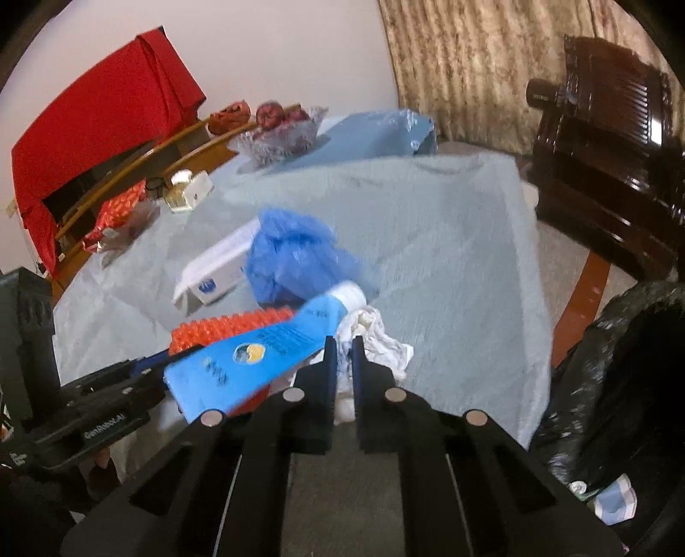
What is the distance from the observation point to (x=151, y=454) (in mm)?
139

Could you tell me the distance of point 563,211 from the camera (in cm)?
76.4

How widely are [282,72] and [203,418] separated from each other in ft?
6.479

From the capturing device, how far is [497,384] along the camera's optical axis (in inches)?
4.60

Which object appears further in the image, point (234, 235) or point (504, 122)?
point (504, 122)

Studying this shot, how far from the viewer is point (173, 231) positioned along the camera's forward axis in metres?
0.454

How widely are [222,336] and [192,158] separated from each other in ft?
4.091

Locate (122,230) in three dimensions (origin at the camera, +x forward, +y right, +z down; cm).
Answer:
(48.2, -56.0, -12.7)

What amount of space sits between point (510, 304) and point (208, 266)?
261 mm

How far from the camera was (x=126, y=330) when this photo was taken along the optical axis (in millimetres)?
266

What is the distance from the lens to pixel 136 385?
99 mm

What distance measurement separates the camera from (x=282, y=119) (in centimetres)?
53.0

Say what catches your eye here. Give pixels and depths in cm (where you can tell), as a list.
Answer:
- black trash bag (620, 364)
- crumpled white tissue (381, 342): 14.1 cm

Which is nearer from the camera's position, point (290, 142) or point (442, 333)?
point (442, 333)

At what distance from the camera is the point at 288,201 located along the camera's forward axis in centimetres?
36.7

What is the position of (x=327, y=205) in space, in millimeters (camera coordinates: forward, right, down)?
(326, -20, -97)

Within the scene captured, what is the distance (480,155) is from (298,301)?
284 mm

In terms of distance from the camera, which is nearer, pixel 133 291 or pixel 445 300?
pixel 445 300
